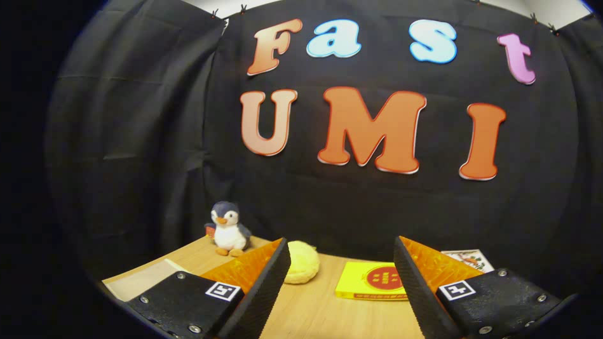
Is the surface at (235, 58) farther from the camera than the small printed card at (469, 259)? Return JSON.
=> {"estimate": true}
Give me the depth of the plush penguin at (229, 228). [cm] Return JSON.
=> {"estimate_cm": 65}
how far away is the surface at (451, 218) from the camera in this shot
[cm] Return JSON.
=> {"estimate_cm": 55}
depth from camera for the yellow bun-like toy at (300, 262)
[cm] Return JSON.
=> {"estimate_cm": 51}
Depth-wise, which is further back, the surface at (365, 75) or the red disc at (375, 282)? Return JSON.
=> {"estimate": "surface at (365, 75)"}
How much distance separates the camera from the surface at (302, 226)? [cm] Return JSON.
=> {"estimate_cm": 82}
